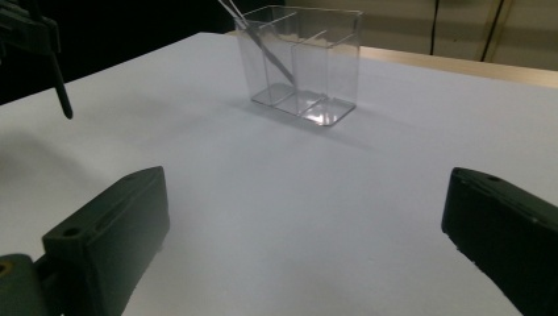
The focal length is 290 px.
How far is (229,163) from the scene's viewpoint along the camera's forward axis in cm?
27.4

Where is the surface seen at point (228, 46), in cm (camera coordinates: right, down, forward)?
(-9.9, -21.8, 56.2)

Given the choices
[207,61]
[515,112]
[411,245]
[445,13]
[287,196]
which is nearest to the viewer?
[411,245]

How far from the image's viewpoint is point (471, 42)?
1.226m

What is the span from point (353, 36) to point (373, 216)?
0.549 feet

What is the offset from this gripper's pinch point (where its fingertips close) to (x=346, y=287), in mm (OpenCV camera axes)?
(32, 71, 56)

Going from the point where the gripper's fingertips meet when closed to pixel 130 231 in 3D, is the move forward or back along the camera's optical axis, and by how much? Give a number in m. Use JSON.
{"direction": "back", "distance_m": 0.045}

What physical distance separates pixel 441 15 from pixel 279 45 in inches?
50.61

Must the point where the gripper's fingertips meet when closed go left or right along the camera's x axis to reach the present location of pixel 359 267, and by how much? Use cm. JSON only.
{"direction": "right", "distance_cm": 4.2}

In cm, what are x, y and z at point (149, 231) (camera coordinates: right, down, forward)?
(-3.4, 2.0, 7.6)

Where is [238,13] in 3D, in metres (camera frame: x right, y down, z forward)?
(-0.043, -0.154, 0.306)

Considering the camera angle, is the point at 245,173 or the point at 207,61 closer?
the point at 245,173

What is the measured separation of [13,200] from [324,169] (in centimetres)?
29.5

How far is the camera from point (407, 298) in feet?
0.524

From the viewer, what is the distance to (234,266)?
0.189 meters

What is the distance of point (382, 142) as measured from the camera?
271 mm

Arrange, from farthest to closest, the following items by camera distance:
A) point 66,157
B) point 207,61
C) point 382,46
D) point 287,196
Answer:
point 382,46
point 207,61
point 66,157
point 287,196

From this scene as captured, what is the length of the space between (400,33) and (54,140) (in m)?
1.460

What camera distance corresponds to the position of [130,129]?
35.0 cm

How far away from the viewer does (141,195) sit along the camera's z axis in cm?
7.3

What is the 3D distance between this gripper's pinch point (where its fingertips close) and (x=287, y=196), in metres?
0.122

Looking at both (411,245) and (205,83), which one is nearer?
(411,245)

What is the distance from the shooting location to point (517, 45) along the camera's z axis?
1.146 m

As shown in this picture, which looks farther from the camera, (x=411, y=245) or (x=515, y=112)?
(x=515, y=112)

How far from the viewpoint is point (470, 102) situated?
305 millimetres

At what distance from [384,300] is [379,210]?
0.220 feet

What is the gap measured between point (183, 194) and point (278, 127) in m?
0.124
